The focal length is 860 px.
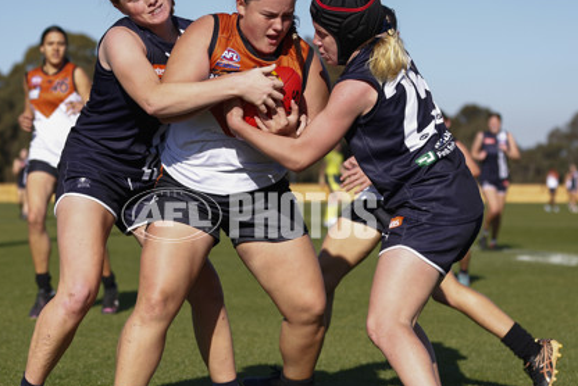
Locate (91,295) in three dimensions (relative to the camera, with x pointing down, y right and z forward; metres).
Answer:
(0.49, -0.96, 4.10)

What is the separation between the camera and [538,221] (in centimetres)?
2799

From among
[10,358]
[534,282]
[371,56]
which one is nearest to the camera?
[371,56]

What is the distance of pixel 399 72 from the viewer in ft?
12.3

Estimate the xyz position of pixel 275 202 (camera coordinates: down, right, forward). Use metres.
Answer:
(0.04, -0.07, 4.24)

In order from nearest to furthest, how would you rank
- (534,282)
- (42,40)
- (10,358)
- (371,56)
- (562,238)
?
(371,56), (10,358), (42,40), (534,282), (562,238)

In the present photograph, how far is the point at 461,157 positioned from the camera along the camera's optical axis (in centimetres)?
408

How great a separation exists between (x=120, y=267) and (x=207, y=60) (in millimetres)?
8950

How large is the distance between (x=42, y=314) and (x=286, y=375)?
1305 mm

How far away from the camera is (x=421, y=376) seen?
362 centimetres

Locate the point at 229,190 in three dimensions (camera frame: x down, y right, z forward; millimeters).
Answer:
(-10, -286, 4145)

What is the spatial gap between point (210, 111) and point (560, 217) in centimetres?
2928

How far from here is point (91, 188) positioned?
4240 mm

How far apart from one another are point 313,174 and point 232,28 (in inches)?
3002

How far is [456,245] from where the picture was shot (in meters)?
3.85

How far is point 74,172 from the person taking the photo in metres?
4.31

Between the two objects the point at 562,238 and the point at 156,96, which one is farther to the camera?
the point at 562,238

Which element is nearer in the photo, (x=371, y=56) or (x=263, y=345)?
(x=371, y=56)

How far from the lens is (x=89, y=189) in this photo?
4.24 metres

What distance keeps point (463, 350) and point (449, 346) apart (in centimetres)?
17

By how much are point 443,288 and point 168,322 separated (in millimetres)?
1982

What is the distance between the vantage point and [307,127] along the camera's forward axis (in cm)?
377

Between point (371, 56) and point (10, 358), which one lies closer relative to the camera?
point (371, 56)
